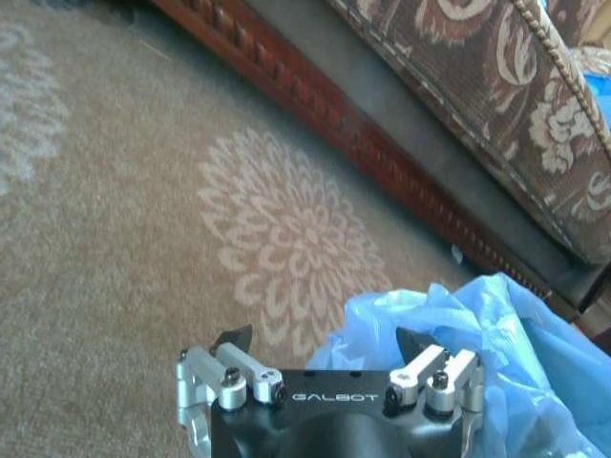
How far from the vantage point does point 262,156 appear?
63.5cm

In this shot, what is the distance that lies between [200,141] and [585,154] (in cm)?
82.7

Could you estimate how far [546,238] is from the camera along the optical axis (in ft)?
3.048

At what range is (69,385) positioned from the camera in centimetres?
25.4

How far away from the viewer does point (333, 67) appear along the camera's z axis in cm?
60.3

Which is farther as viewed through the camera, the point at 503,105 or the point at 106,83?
the point at 503,105

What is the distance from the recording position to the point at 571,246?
84.7cm

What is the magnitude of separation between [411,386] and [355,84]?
0.575 meters

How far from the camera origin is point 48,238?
0.993 feet

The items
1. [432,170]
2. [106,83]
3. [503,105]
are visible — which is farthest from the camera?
[432,170]

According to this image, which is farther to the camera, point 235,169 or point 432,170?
point 432,170

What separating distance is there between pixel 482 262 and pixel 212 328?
866mm

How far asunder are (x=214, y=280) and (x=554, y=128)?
0.706m

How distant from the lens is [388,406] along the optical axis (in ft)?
0.384

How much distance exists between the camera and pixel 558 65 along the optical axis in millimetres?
591

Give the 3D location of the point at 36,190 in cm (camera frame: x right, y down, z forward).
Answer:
(-28.2, -3.1, 31.8)

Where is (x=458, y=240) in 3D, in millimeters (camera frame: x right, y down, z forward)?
(421, 21, 878)

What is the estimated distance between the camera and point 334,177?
0.811 meters

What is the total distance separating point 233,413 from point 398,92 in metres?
0.626

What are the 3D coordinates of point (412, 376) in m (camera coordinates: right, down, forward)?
(0.042, 0.044, 0.126)

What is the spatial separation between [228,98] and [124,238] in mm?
385

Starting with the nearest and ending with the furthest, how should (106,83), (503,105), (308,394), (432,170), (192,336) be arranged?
(308,394) < (192,336) < (106,83) < (503,105) < (432,170)

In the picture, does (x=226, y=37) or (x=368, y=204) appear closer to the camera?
(x=226, y=37)
